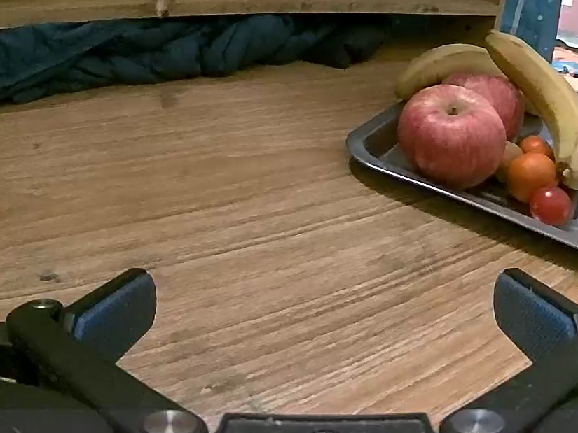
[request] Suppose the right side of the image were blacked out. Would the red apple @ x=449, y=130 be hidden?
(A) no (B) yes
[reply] B
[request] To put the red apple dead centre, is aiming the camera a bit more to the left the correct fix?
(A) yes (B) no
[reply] B
